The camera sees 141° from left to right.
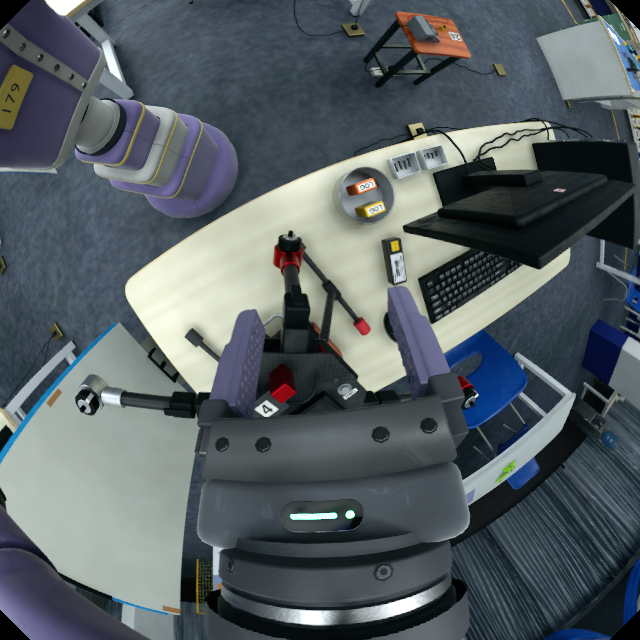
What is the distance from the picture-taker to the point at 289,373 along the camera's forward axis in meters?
0.277

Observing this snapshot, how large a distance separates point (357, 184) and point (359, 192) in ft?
0.049

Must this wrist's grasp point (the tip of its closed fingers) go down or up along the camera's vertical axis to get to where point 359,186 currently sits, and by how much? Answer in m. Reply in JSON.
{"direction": "up", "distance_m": 0.230}

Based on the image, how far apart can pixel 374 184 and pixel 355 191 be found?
37 mm

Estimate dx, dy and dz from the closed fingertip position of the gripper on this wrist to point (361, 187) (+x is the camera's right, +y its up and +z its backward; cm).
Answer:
(7.2, 22.9, -28.4)

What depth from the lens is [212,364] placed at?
56.3 cm

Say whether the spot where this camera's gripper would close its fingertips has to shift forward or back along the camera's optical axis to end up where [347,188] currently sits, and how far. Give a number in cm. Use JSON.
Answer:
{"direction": "forward", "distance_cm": 32.4}

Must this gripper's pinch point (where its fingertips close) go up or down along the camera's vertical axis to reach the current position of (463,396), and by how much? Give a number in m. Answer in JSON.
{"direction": "down", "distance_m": 0.029}

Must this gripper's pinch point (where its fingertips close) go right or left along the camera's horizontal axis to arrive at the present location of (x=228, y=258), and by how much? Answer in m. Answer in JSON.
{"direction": "left", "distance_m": 0.181}

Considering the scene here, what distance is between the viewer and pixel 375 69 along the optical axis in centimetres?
87.4

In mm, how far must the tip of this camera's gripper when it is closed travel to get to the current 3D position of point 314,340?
193

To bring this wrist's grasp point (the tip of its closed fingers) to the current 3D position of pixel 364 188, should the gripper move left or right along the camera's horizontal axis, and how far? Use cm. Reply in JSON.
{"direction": "right", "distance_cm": 7.7}

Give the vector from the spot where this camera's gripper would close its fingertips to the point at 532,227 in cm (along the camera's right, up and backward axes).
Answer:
(26.9, 11.3, -10.9)

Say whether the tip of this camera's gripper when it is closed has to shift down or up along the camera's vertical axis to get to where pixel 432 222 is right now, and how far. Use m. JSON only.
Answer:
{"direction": "up", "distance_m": 0.165}

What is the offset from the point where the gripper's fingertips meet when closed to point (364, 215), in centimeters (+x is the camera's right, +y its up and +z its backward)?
(8.1, 18.8, -32.0)

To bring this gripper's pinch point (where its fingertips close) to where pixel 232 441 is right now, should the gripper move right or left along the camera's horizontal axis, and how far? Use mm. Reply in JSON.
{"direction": "left", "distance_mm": 27}

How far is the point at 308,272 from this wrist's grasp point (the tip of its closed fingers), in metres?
0.406

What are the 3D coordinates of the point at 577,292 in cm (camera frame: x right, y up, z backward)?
(292.0, 31.2, -190.4)

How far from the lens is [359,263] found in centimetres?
53.8

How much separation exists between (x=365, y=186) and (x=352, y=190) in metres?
0.030
